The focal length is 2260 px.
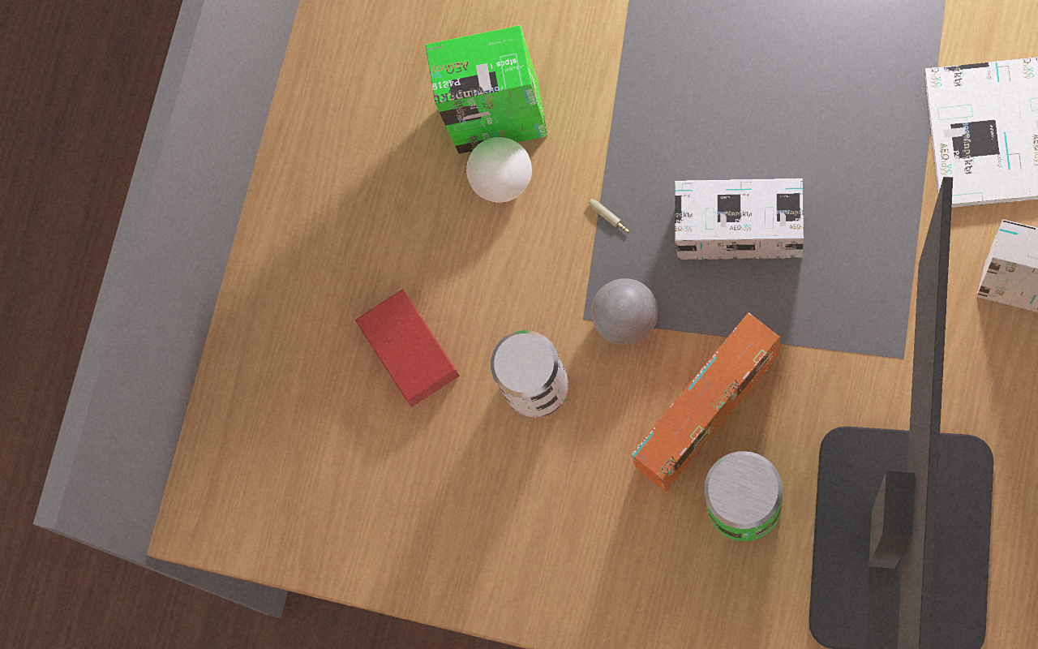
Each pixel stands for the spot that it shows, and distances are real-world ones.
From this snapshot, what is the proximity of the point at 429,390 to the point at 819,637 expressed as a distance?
18.03 inches

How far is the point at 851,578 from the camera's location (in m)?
2.213

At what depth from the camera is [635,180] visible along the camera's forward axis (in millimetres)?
2329

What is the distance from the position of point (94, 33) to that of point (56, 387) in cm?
50.0

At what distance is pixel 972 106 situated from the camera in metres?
2.292

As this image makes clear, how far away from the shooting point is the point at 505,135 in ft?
7.614

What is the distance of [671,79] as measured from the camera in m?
2.348

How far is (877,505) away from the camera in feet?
6.918

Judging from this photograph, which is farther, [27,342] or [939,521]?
[27,342]

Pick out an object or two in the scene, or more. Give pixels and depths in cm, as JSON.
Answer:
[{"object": "can", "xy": [529, 373], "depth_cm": 217.5}, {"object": "ball", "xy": [624, 311], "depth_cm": 223.4}]

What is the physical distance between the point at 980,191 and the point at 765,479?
386 millimetres

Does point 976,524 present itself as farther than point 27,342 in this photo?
No

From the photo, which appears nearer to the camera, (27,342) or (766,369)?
(766,369)

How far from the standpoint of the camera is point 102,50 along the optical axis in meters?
3.142

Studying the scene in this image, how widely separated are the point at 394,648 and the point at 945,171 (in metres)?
1.046

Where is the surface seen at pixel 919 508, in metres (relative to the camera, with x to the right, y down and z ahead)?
(0.335, 0.154, 1.895)

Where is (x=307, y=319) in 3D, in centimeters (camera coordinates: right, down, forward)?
(-21.8, -0.5, 233.6)

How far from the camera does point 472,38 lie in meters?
2.197
